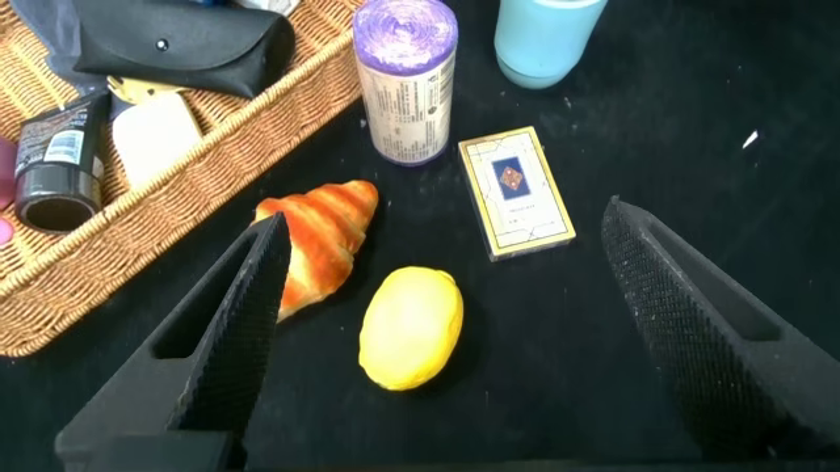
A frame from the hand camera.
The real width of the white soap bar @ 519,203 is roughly 6 centimeters.
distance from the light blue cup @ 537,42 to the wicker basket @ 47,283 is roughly 38 centimeters
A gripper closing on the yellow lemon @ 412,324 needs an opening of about 6 centimeters.
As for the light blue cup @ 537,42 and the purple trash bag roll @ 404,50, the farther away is the light blue cup.
